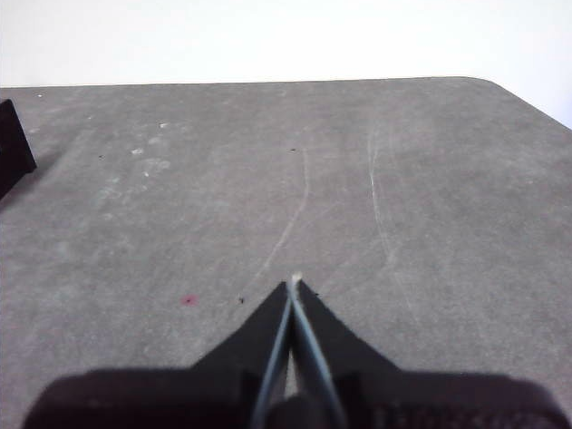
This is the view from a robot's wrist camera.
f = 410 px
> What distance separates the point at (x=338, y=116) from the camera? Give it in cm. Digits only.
57.9
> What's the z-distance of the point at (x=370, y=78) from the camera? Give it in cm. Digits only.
71.8
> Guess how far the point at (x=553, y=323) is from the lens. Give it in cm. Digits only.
26.8
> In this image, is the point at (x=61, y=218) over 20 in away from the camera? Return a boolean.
False
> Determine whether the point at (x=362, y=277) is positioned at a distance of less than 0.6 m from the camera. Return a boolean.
True
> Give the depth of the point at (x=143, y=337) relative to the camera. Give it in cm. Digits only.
26.1
